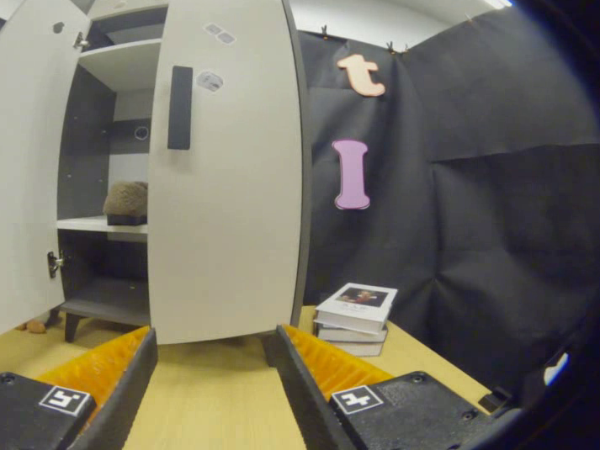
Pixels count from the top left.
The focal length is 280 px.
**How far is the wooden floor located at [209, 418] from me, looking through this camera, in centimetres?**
29.6 cm

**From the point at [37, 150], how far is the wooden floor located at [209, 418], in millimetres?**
604 mm

